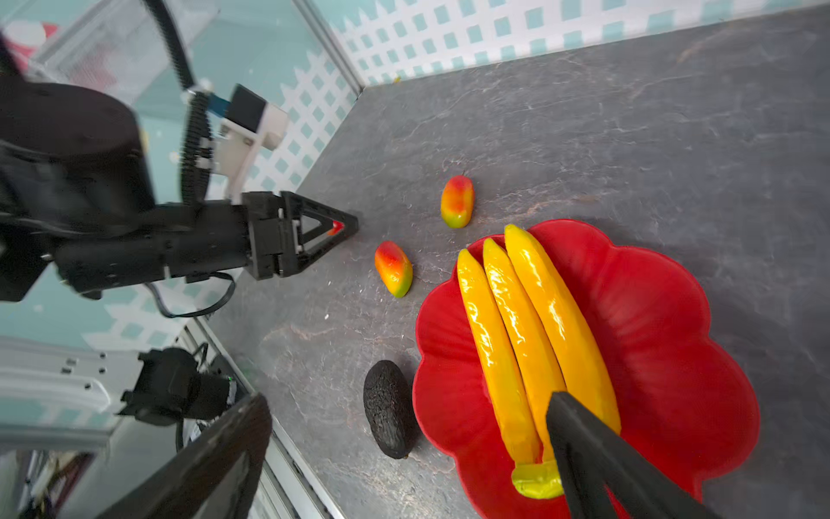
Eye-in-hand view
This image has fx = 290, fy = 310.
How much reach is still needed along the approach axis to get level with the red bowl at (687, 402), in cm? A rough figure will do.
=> roughly 8 cm
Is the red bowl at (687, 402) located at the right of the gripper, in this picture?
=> yes
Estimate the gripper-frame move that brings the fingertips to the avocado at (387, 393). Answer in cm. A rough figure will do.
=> left by 2 cm, down by 18 cm and forward by 15 cm
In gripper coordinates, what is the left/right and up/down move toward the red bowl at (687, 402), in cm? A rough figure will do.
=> right by 21 cm and down by 10 cm
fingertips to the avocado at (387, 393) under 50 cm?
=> yes
